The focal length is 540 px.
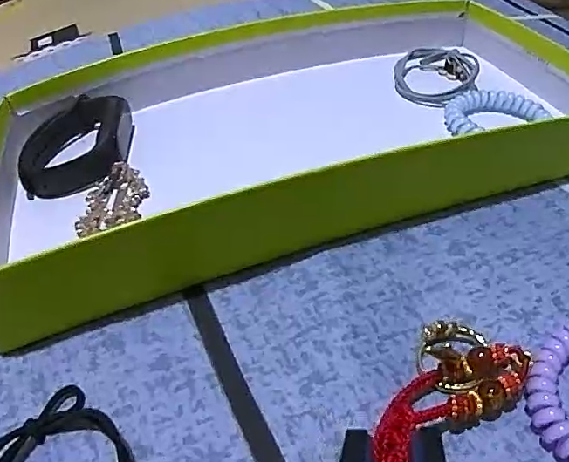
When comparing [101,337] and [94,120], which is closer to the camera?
[101,337]

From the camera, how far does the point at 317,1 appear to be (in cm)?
39.9

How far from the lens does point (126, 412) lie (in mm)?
141

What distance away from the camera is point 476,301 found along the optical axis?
160 millimetres

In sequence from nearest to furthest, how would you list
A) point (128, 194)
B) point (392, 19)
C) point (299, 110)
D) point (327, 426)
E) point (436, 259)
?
point (327, 426), point (436, 259), point (128, 194), point (299, 110), point (392, 19)

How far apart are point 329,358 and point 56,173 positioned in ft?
0.482

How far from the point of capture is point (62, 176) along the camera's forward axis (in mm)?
220

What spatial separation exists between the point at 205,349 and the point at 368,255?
2.45 inches

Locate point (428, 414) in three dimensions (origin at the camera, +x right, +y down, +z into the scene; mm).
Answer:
(36, 46, 126)

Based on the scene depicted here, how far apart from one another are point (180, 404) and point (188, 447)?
0.046 ft

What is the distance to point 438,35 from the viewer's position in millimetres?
313

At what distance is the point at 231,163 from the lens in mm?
230

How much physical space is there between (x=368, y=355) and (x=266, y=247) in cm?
4.9

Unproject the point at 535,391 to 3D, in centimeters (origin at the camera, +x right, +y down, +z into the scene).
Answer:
(6.7, 4.3, 12.8)

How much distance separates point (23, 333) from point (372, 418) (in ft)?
0.373

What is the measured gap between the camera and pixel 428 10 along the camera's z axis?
0.995 feet

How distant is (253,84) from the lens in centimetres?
29.0

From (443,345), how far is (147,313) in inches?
3.68

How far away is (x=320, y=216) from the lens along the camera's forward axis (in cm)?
17.4

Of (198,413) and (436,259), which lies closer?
(198,413)

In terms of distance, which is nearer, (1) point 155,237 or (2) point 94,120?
(1) point 155,237

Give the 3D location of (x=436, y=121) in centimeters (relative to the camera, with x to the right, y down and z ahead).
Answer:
(7.0, -5.3, 24.5)

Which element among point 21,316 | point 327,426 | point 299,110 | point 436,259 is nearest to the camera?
point 327,426
